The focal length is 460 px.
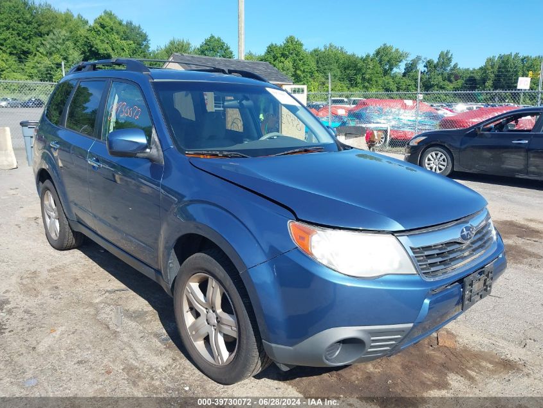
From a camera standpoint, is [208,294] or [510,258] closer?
[208,294]

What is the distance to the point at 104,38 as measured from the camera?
73.9 metres

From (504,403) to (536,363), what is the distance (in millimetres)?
583

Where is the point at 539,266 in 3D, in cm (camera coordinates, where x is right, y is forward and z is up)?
(277, 476, -64)

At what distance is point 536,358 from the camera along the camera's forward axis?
10.1 feet

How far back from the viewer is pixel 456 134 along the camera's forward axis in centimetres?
960

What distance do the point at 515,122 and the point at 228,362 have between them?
954 centimetres

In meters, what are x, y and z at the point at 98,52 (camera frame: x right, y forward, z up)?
(-28.13, 74.67, 24.53)

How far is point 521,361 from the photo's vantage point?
3046 mm

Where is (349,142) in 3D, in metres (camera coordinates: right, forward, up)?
(1.97, 11.71, 1.57)

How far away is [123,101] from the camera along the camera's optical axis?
3.64 m

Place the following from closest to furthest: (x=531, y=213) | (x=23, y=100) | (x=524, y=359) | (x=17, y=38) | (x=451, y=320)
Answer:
(x=451, y=320)
(x=524, y=359)
(x=531, y=213)
(x=23, y=100)
(x=17, y=38)

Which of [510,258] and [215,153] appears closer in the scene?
[215,153]

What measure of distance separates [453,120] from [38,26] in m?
82.3

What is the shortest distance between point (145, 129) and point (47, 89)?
71.3 ft

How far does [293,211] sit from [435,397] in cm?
143

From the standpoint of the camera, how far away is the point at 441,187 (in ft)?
9.42

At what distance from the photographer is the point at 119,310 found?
12.3 feet

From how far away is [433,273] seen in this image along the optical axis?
7.70ft

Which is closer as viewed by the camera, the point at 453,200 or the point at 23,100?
the point at 453,200

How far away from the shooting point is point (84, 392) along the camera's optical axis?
2700 millimetres

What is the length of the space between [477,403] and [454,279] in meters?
0.79

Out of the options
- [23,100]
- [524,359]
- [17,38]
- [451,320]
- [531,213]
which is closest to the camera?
[451,320]
